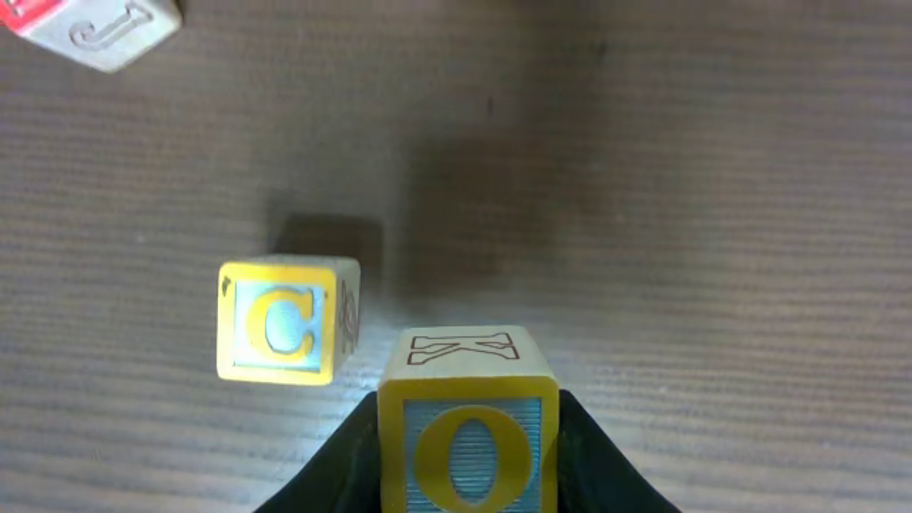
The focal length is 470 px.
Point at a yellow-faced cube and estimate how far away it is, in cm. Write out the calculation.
Pixel: (466, 398)
Edges: (379, 419), (557, 419)
Size in pixels = 557 - 379 = 178 px
Physical size ≈ 2.9 cm
Distance from the camera = focal length · physical size / size in pixels = 470 · 2.9 / 178 = 7.7 cm
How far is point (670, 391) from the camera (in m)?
0.151
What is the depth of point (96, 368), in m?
0.147
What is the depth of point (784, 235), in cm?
14.7
